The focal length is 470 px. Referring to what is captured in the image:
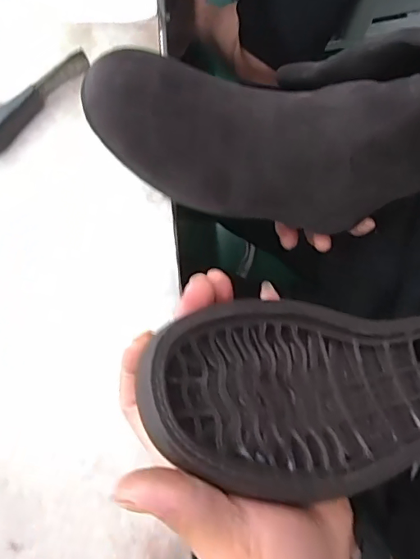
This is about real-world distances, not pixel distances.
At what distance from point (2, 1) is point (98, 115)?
6.50 inches

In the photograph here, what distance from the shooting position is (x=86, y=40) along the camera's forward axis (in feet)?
1.042

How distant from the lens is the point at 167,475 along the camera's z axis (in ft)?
0.675

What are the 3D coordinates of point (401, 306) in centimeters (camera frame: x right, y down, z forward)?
(15.7, 1.8, 39.6)

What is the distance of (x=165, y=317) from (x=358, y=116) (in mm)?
174

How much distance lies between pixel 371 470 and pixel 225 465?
3.58 inches

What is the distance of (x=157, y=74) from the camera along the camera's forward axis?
0.258 m

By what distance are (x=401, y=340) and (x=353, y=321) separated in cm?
4.1

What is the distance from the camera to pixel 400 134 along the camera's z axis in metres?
0.277

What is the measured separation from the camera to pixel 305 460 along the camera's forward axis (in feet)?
0.839

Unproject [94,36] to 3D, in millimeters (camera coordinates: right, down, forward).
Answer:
(-84, -179, 317)

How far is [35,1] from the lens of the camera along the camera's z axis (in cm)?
32.2

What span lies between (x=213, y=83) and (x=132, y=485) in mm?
233

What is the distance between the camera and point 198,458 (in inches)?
8.40

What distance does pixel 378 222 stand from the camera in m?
0.397

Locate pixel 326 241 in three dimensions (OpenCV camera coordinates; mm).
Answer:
(98, -36, 394)

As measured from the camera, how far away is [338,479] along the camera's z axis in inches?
9.96
